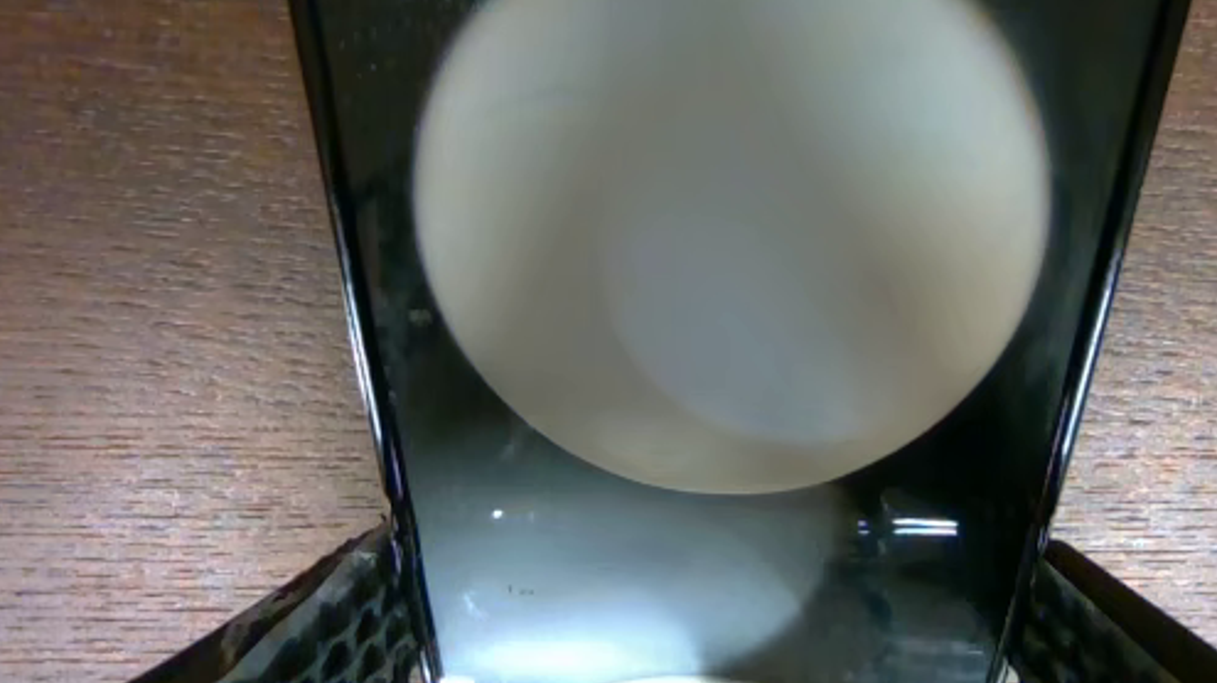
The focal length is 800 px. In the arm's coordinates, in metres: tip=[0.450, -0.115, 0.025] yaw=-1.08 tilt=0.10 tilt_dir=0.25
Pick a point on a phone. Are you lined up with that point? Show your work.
Phone: at (819, 595)
Going straight down, the gripper lands at: (723, 580)
Error right in the picture: about 0.011 m
Error up in the picture: about -0.001 m
Picture right, in the arm's axes = (cos(yaw), sin(yaw)) = (cos(-1.08), sin(-1.08)) = (0.471, -0.882)
Picture up, in the arm's axes = (-sin(yaw), cos(yaw)) = (0.882, 0.471)
Move = error right * picture right + error up * picture up = 0.011 * (0.471, -0.882) + (-0.001) * (0.882, 0.471) = (0.004, -0.010) m
Goal = tip + move = (0.450, -0.115) + (0.004, -0.010) = (0.454, -0.125) m
Distance to move = sqrt(0.004^2 + (-0.010)^2) = 0.011 m
Lined up (within 0.02 m)? 0.011 < 0.02, so yes
